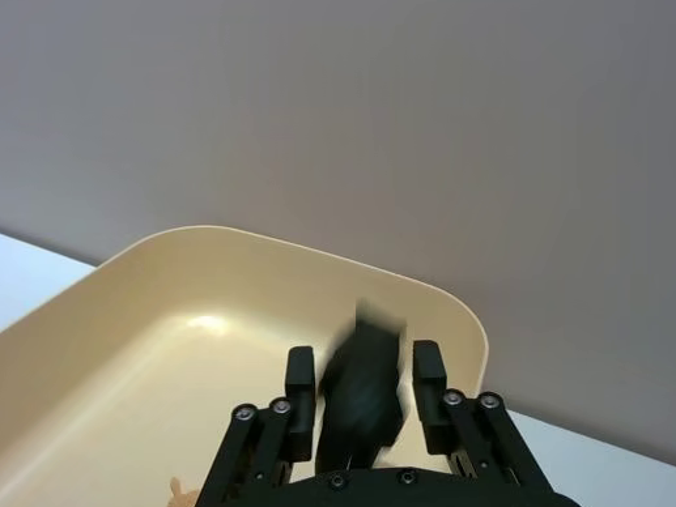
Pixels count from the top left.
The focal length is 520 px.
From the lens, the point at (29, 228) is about 48 centimeters away.
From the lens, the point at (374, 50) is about 25 centimeters away.
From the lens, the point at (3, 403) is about 29 centimeters away.
